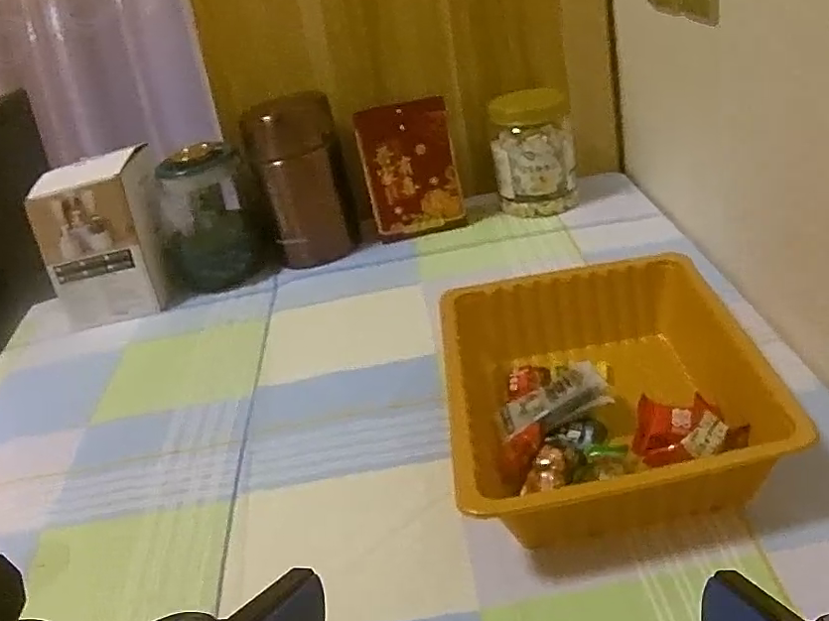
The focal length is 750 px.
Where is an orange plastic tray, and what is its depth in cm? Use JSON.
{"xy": [650, 319], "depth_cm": 63.5}
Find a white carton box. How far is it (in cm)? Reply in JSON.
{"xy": [93, 211], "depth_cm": 73.4}
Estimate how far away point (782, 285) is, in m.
0.598
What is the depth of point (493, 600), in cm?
43.7
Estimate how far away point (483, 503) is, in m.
0.411
